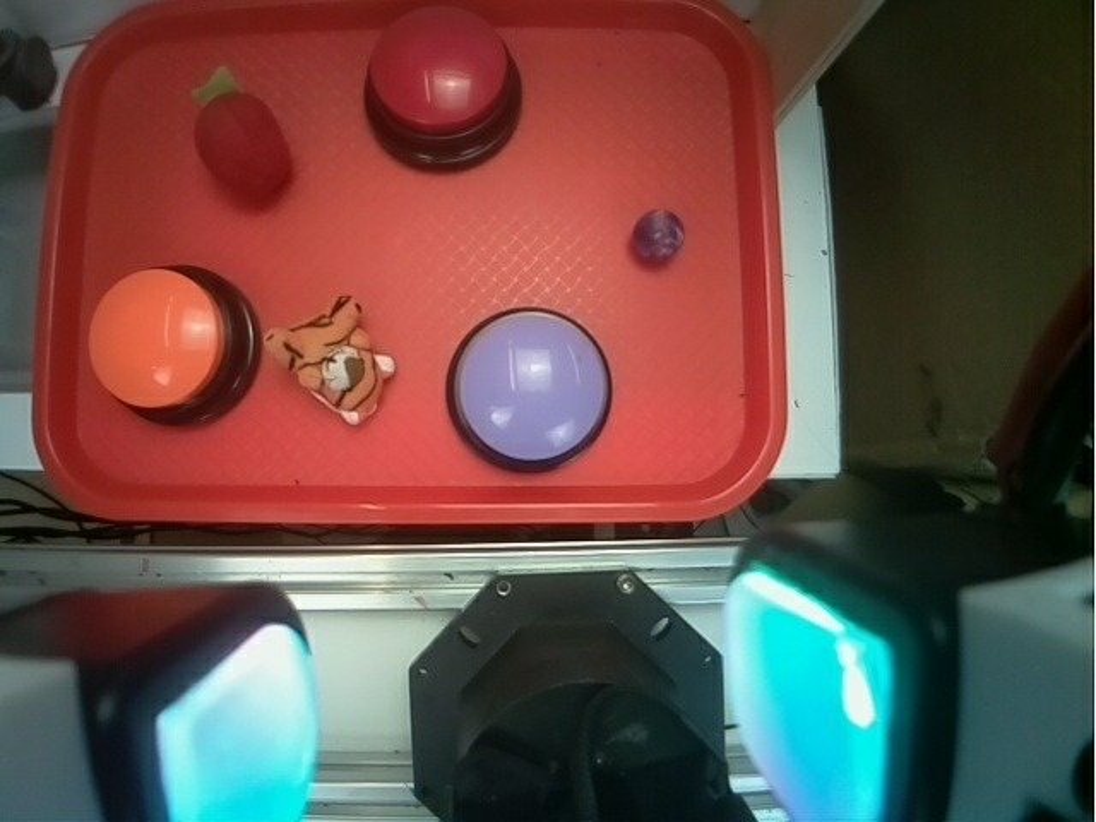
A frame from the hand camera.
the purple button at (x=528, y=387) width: 3.2 inches
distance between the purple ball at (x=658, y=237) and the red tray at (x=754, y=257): 2.4 inches
